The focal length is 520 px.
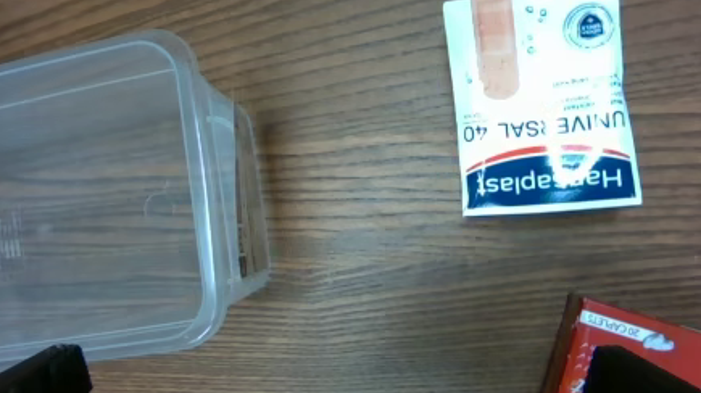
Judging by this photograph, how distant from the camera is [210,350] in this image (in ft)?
1.009

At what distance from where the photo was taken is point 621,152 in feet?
0.771

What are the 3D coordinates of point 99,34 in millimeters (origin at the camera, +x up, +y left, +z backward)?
(106, 164, -330)

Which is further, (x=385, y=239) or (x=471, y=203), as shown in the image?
(x=385, y=239)

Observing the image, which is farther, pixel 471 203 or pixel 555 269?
pixel 555 269

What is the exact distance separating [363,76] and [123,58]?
12.9 cm

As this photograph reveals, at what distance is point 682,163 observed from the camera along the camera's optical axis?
10.52 inches

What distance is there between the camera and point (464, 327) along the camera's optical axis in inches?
11.13

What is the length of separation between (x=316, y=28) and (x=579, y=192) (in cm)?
16.9

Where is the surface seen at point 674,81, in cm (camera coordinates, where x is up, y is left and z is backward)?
(5.9, -16.4, -26.9)

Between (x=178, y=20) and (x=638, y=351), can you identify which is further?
(x=178, y=20)

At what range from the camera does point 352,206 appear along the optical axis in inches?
11.65

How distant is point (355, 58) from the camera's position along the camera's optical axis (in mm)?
299

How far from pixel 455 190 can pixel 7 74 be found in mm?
227

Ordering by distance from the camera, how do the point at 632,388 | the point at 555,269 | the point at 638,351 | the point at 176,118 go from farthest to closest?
the point at 176,118, the point at 555,269, the point at 638,351, the point at 632,388

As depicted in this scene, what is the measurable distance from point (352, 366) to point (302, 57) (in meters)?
0.179

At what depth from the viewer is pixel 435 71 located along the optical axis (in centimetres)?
29.1

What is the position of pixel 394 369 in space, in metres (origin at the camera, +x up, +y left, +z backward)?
(-0.094, -0.023, -0.288)

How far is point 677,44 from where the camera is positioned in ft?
0.885

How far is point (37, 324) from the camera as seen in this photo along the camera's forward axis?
329 mm

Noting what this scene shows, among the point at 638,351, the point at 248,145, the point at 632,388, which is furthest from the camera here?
the point at 248,145

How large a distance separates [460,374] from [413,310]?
0.041 meters

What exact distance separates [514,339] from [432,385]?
0.165ft
